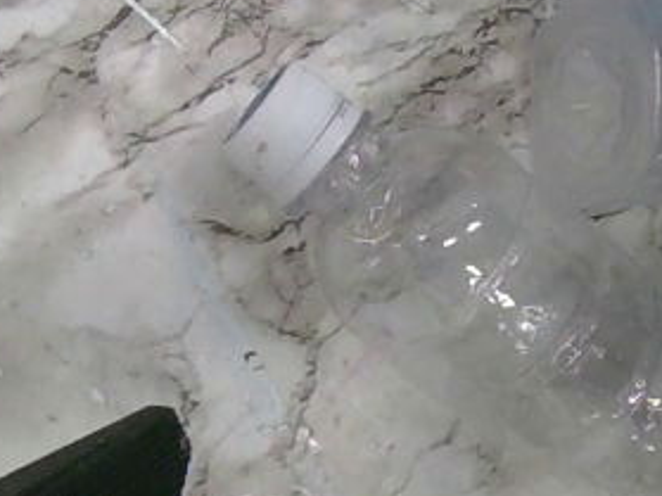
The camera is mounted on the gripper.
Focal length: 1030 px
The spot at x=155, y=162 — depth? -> Along the camera's viewing axis, the spot at x=155, y=162 is 11.0 in out.
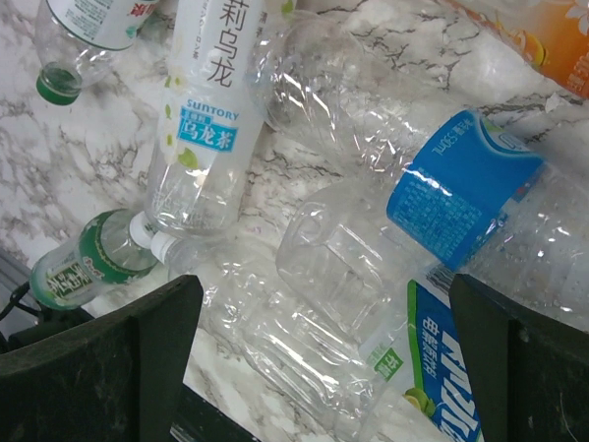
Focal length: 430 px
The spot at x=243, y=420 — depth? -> Along the camera's viewing axis, the spot at x=243, y=420 is 15.3 in out.
